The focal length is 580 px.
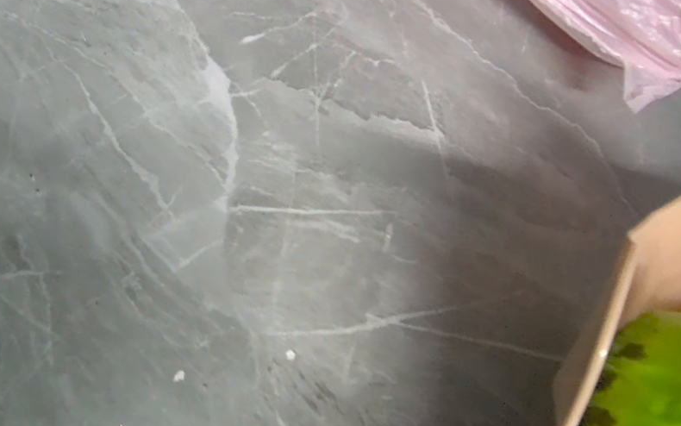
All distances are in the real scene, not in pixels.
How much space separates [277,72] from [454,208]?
8.8 cm

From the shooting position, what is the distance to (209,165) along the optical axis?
0.194m

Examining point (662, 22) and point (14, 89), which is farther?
point (662, 22)

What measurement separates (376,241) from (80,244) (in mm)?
110

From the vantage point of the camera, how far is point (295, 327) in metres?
0.201

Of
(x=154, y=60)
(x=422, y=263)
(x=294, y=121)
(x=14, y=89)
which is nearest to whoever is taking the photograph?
(x=14, y=89)

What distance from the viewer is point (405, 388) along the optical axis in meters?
0.223

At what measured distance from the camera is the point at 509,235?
0.274 metres

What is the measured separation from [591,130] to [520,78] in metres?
0.044

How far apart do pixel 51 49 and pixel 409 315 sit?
15.3cm

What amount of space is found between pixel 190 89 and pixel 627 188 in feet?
0.731

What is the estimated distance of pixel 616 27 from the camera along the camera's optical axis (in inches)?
11.41

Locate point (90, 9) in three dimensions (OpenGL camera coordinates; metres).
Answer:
(-0.083, 0.064, -0.177)

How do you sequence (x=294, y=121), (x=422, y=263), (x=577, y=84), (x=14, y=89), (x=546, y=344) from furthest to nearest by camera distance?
(x=577, y=84), (x=546, y=344), (x=422, y=263), (x=294, y=121), (x=14, y=89)

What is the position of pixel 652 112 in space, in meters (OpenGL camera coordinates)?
(0.148, 0.052, -0.362)

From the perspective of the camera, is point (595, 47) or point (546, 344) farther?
point (595, 47)

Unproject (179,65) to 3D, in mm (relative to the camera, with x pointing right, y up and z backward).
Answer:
(-55, 48, -195)

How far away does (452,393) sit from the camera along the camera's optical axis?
23.5cm

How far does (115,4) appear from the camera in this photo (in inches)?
7.23

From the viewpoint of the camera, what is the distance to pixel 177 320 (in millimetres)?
175

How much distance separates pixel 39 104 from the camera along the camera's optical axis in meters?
0.160

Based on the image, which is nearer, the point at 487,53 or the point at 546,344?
the point at 546,344

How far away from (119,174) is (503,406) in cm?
16.0
